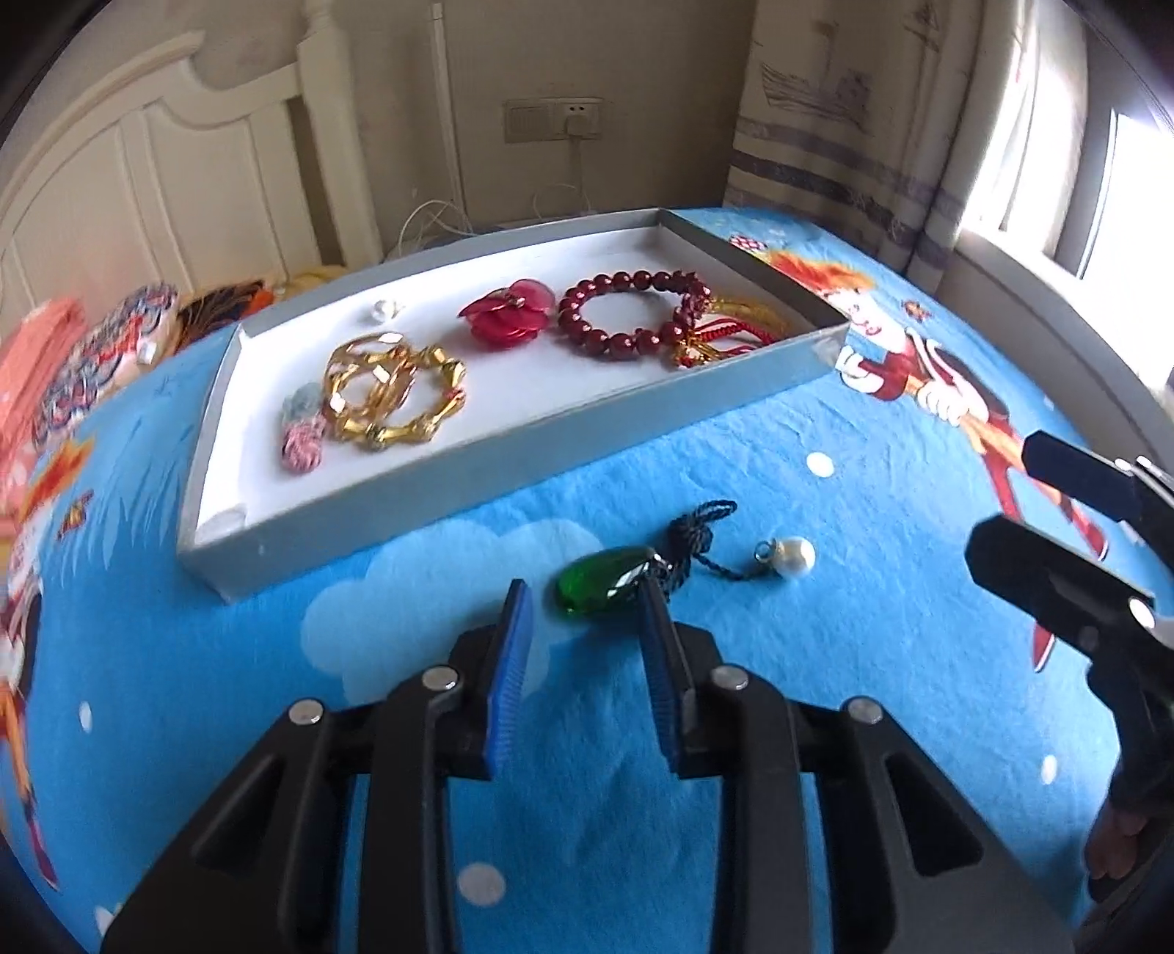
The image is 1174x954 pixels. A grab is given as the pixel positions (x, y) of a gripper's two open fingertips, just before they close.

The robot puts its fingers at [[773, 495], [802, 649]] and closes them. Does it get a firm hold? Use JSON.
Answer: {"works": true}

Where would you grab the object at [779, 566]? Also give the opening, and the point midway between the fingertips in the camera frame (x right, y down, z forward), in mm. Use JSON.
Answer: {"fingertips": [[775, 523], [787, 612]], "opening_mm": 32, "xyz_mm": [62, 26, 132]}

